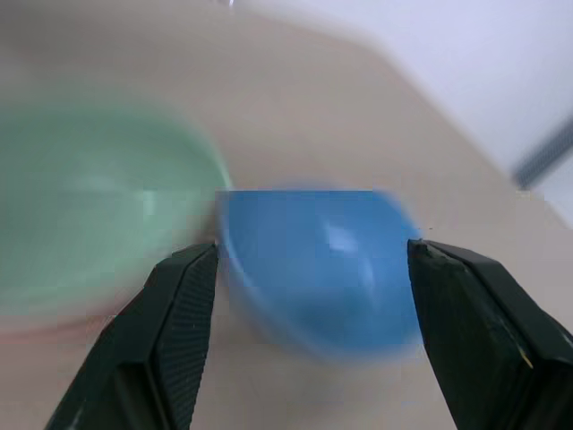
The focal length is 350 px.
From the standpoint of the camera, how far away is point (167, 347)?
2.48 inches

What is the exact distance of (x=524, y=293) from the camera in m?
0.066

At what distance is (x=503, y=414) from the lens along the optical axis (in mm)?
62

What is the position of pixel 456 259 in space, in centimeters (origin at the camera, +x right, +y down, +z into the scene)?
(3.9, 1.0, 7.9)

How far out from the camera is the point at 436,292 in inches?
3.23

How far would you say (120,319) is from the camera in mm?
65

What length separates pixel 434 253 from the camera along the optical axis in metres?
0.088

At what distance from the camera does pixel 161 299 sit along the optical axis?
6.8 centimetres

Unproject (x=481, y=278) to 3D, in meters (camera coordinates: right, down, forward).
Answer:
(0.041, 0.013, 0.071)

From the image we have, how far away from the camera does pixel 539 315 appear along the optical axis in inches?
2.43

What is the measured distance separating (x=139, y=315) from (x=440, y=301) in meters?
0.065

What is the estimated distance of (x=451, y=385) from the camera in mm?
75

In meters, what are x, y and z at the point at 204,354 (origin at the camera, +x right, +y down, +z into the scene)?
(-0.019, 0.034, 0.085)
